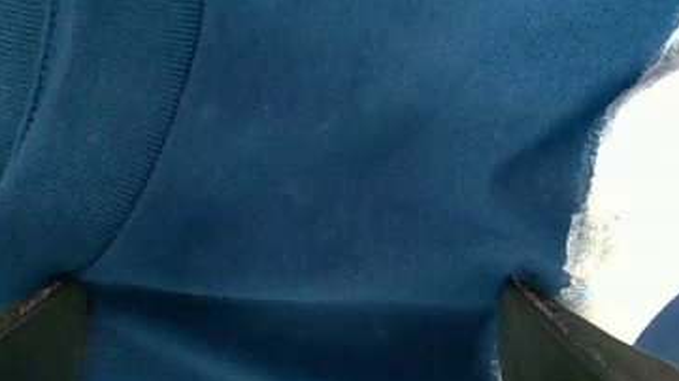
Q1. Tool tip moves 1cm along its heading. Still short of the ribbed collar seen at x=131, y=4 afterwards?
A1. Yes

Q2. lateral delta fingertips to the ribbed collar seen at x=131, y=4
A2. Left 2.5cm

